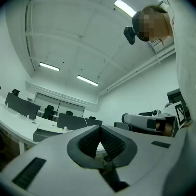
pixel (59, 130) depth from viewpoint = 0.5 m
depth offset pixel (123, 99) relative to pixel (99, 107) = -1.7 m
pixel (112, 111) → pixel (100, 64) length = 2.4 m
